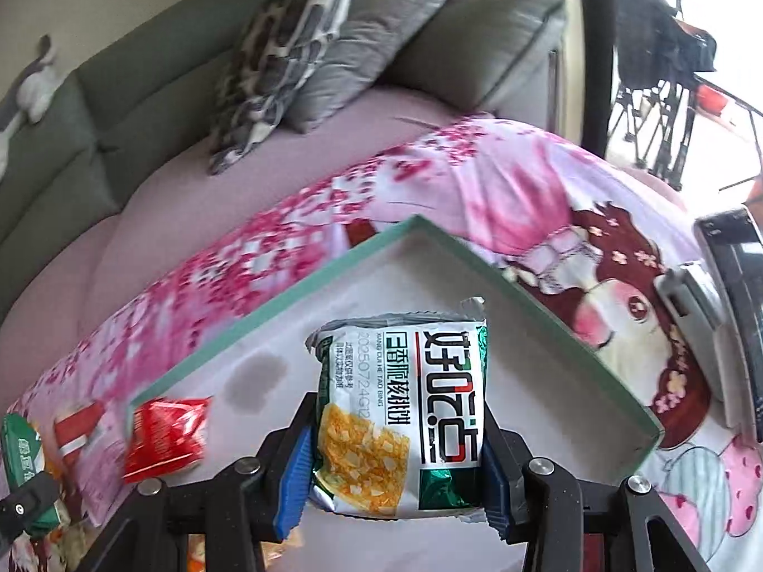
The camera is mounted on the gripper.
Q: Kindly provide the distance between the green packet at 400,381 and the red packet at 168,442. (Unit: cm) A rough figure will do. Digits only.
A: 17
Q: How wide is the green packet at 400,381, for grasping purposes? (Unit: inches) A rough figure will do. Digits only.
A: 2
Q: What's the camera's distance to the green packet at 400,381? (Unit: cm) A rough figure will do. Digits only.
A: 9
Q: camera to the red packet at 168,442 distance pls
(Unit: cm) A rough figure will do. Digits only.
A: 17
